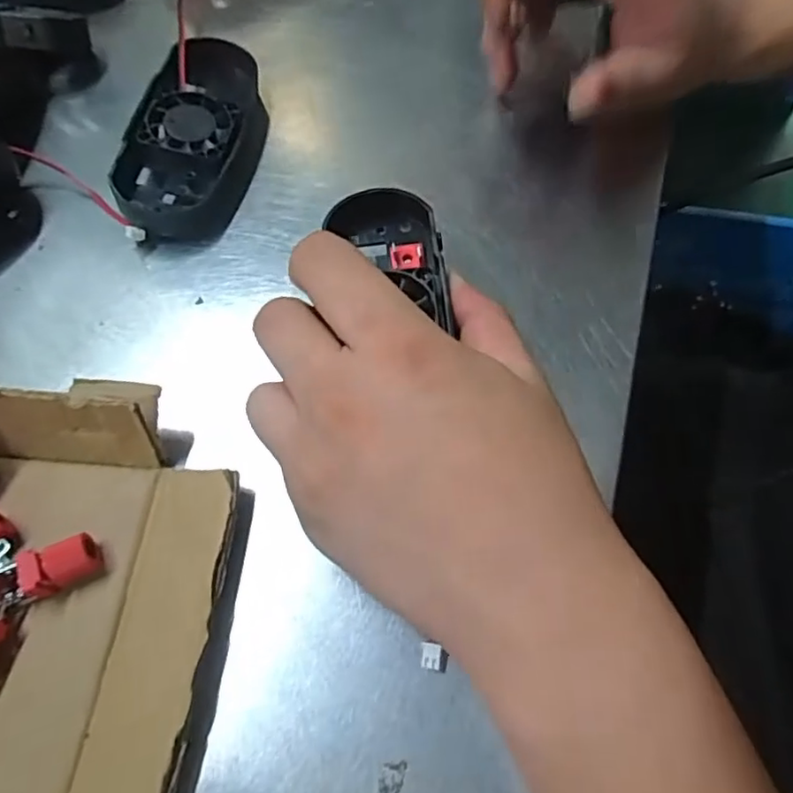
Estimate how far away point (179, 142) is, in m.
0.288
